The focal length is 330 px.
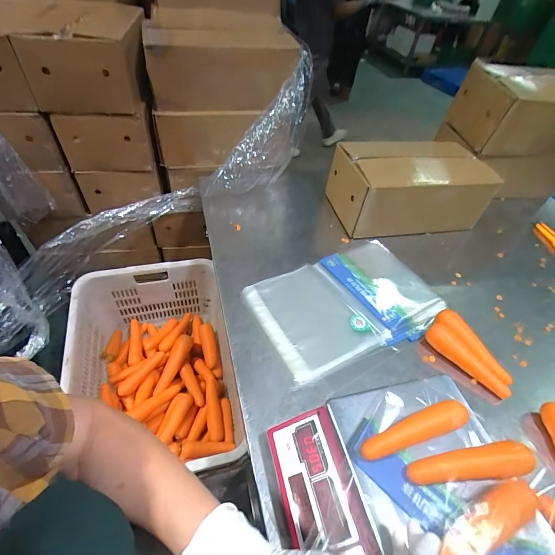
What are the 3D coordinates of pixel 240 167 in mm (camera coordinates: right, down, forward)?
(-114, -340, 1014)

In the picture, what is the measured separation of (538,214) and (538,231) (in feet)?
0.524

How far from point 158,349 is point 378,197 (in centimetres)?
80.4

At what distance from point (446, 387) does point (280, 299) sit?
373 millimetres

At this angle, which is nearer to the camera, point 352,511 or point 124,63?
point 352,511

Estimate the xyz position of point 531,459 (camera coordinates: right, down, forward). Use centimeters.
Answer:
(32.2, 23.2, 41.6)

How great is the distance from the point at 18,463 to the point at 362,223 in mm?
861

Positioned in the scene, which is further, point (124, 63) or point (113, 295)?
point (113, 295)

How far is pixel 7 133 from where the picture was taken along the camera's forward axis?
88.4cm

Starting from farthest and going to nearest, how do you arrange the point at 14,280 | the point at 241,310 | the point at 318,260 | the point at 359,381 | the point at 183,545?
1. the point at 14,280
2. the point at 318,260
3. the point at 241,310
4. the point at 359,381
5. the point at 183,545

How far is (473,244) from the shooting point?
3.227ft

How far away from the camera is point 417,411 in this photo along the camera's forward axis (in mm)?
483

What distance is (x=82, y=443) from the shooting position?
1.012 feet

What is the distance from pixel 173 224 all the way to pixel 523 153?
1.223m

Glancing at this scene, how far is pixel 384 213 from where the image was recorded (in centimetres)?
90.3

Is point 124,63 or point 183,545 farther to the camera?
point 124,63

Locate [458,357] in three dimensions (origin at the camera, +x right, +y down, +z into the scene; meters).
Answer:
(0.370, 0.164, 0.671)

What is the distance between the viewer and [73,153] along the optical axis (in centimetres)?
95.7

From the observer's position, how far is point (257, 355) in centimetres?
65.0

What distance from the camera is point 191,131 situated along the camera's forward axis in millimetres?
1066

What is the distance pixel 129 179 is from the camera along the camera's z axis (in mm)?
1050

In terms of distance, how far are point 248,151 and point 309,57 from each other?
34.8cm

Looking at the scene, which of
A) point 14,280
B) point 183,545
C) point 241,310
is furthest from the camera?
point 14,280
